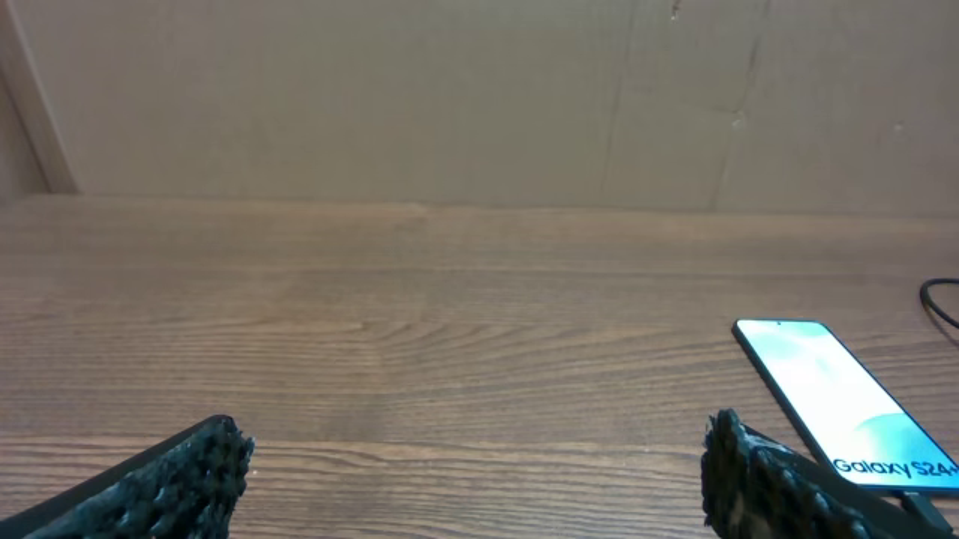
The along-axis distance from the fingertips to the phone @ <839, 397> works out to 0.189 metres.
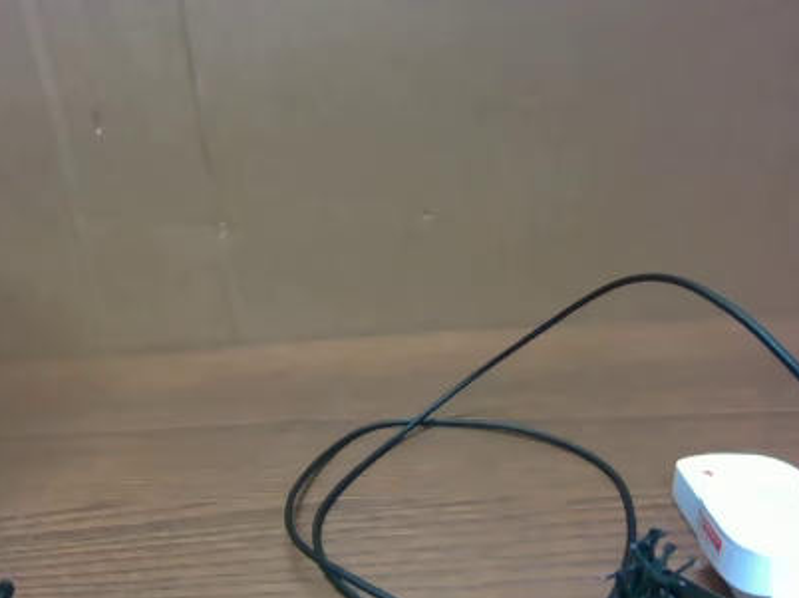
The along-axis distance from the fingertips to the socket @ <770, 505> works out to 0.157 metres.
